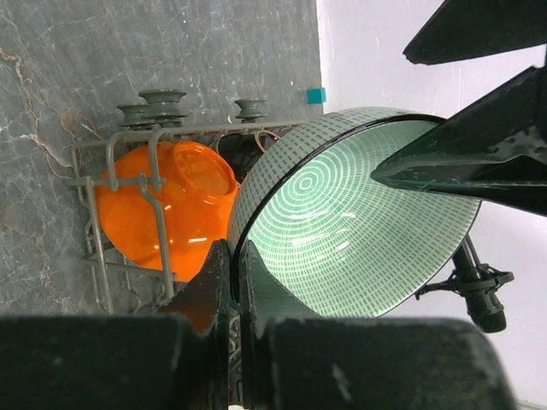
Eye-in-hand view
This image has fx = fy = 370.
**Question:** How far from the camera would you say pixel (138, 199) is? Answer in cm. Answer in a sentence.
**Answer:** Measured from the camera, pixel (138, 199) is 22.8 cm away.

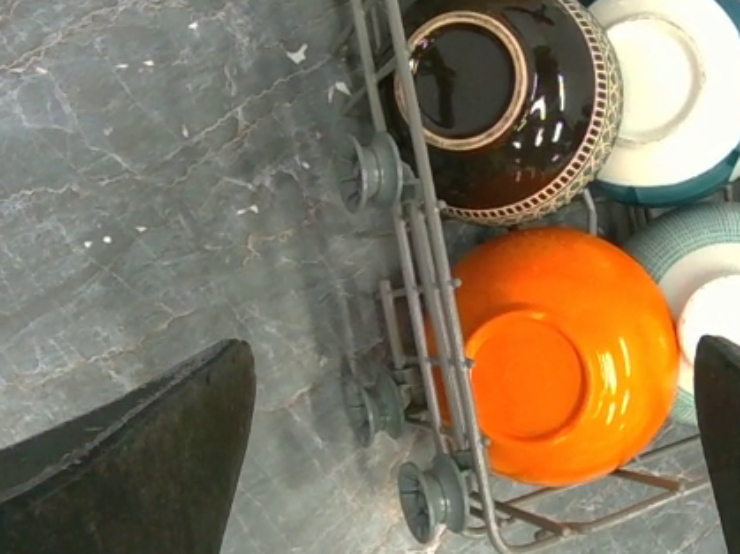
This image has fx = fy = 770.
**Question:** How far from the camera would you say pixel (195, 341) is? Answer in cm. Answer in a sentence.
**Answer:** Measured from the camera, pixel (195, 341) is 33.6 cm away.

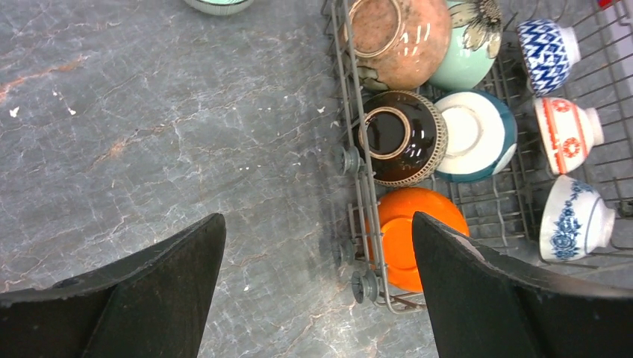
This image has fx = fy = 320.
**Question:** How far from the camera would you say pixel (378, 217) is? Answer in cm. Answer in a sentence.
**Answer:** Measured from the camera, pixel (378, 217) is 30.5 cm away.

